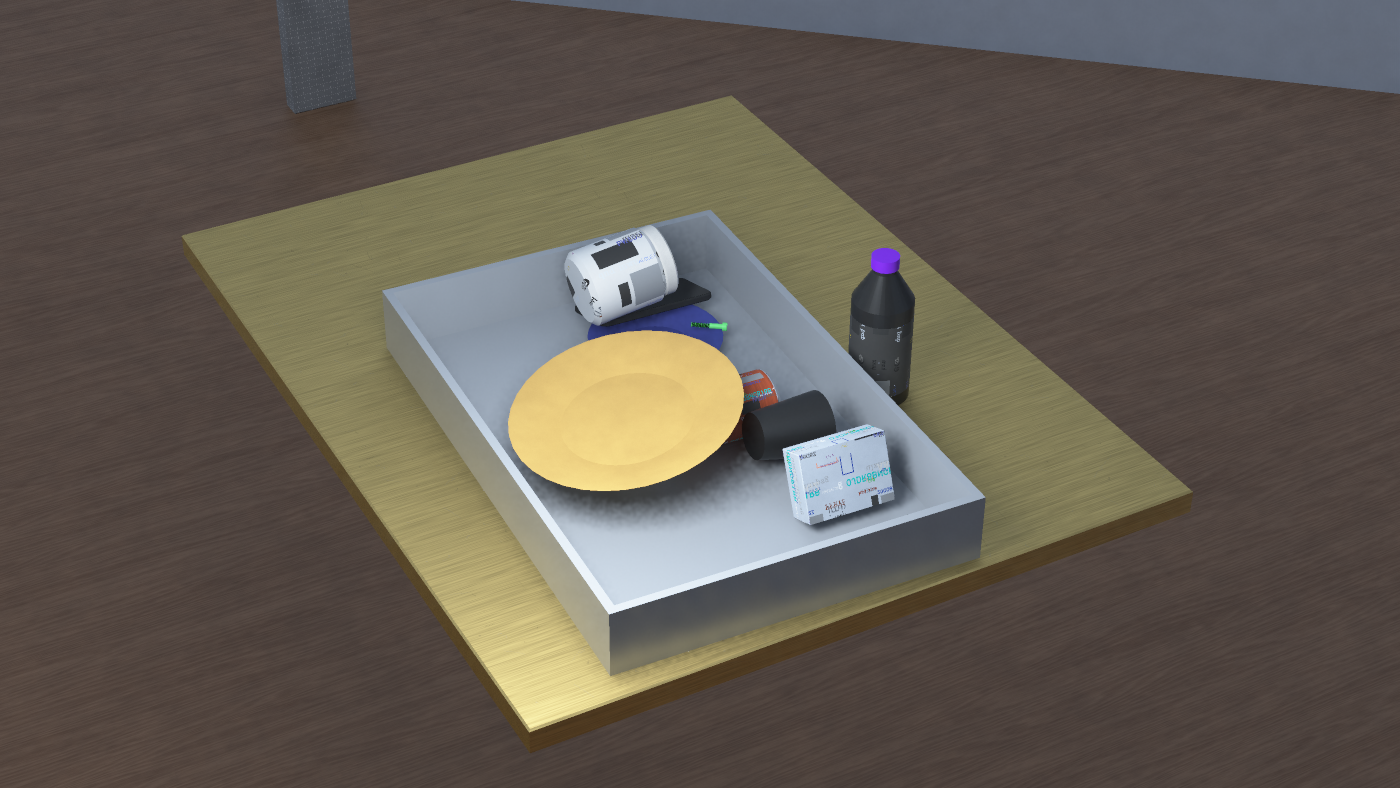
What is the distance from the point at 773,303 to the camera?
8.602ft

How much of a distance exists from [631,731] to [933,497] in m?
1.08

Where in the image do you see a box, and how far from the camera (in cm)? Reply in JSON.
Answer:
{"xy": [838, 474], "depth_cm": 236.2}

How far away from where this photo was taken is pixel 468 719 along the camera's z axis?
132.32 inches

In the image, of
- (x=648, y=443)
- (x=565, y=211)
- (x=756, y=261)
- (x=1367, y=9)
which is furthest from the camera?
(x=1367, y=9)

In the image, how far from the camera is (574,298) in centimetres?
260.9

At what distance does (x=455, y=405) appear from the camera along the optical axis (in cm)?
244.4

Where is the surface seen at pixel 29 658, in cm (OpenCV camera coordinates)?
(-97.5, 38.5, 345.9)

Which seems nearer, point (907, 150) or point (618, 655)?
point (618, 655)

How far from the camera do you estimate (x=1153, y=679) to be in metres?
3.44

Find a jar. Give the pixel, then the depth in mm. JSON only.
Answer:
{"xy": [621, 274], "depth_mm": 2549}

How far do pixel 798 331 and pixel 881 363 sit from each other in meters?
0.11

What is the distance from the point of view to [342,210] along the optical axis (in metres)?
2.88

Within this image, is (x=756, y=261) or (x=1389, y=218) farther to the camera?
(x=1389, y=218)

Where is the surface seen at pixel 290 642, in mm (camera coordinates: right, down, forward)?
(-601, 365, 3492)

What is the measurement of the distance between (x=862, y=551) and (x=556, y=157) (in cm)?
91.4

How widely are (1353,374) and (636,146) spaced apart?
162.8cm

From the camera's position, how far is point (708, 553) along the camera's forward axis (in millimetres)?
2343

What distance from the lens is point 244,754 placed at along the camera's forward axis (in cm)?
330.0
